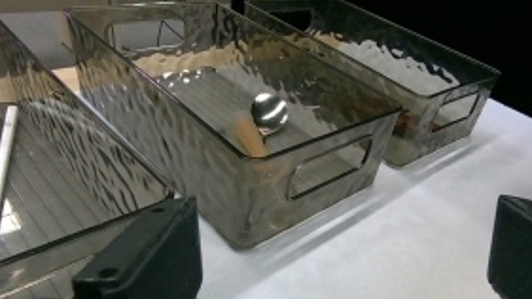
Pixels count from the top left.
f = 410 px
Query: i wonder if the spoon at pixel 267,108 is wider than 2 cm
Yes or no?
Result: Yes.
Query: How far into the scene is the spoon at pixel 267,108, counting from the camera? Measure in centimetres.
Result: 37.5 cm.
